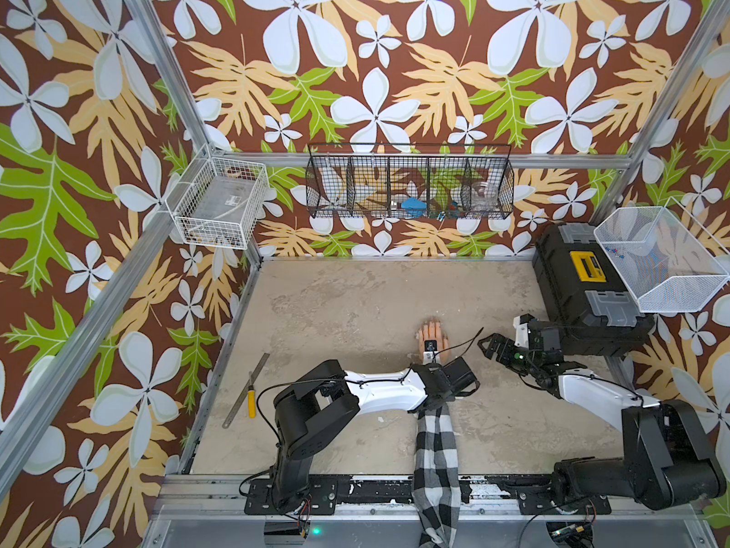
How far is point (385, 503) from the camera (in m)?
0.750
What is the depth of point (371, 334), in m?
1.043
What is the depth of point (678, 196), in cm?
80.7
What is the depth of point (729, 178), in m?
0.674
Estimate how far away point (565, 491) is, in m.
0.672
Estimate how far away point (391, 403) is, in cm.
56.6
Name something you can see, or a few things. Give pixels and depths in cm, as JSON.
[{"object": "white wire basket", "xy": [217, 202], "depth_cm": 86.9}, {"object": "black wire basket with compartments", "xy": [376, 181], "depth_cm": 100.1}, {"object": "aluminium frame rail back", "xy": [284, 160], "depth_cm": 93.7}, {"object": "white mesh basket", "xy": [664, 260], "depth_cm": 84.5}, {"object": "black yellow tool case", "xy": [591, 310], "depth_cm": 86.9}]
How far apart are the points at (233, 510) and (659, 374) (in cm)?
109.1
